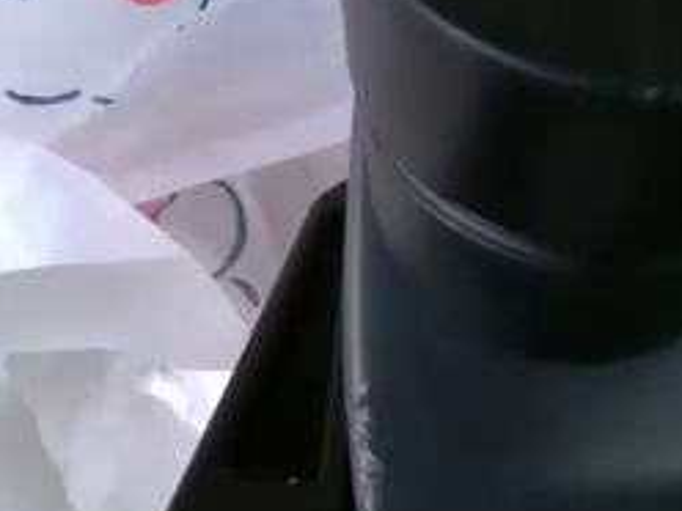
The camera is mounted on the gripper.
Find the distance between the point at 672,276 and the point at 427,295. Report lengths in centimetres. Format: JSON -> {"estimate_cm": 2}
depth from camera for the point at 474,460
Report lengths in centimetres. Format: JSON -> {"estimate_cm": 7}
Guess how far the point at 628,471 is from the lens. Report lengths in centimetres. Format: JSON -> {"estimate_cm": 7}
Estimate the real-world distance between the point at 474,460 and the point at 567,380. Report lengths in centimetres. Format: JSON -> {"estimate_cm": 1}
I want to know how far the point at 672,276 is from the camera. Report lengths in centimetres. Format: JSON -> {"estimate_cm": 6}
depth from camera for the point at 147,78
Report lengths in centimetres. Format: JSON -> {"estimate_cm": 16}
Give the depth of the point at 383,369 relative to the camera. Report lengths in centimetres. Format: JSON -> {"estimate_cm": 7}
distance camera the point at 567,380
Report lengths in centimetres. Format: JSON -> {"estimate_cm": 7}
